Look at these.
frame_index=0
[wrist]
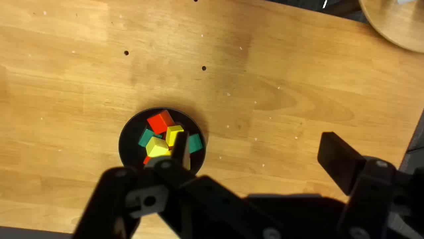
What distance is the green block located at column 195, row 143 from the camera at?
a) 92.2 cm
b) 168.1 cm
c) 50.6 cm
c) 50.6 cm

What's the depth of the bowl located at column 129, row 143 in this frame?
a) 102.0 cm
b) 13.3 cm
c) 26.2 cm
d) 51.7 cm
d) 51.7 cm

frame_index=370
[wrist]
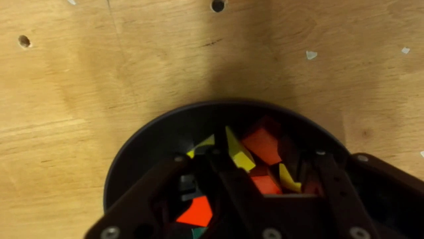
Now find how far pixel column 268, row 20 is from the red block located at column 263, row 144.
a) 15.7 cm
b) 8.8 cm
b) 8.8 cm

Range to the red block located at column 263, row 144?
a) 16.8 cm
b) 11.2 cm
a) 16.8 cm

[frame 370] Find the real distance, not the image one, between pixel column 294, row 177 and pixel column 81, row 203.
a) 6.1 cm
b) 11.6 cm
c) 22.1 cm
c) 22.1 cm

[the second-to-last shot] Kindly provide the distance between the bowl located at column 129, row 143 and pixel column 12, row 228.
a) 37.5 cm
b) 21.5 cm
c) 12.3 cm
a) 37.5 cm

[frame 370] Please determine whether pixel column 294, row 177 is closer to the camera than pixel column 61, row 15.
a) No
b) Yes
b) Yes

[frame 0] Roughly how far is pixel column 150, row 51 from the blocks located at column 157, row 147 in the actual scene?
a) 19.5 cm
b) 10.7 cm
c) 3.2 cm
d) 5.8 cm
a) 19.5 cm

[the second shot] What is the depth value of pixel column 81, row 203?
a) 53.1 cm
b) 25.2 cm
b) 25.2 cm

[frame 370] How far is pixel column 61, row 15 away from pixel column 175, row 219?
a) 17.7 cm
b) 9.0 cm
a) 17.7 cm

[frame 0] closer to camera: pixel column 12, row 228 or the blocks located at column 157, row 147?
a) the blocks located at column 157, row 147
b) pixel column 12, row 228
a) the blocks located at column 157, row 147

